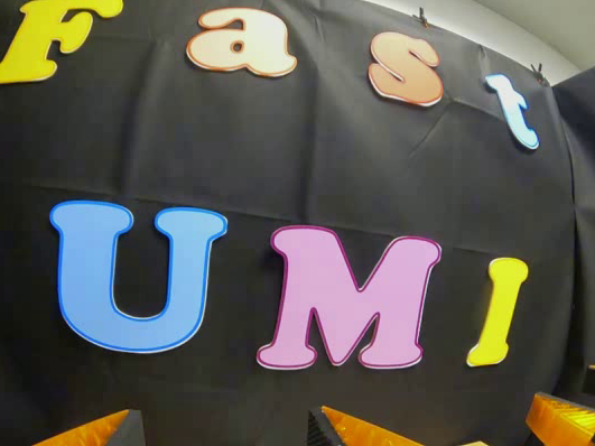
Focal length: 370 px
When pixel column 472, row 56 and pixel column 191, row 100 are compared by camera distance, the farther is pixel column 472, row 56.
When pixel column 464, row 130 and pixel column 46, row 211 are compared by camera distance, the farther is pixel column 464, row 130.
The camera depth at pixel column 379, row 326 is 26in.
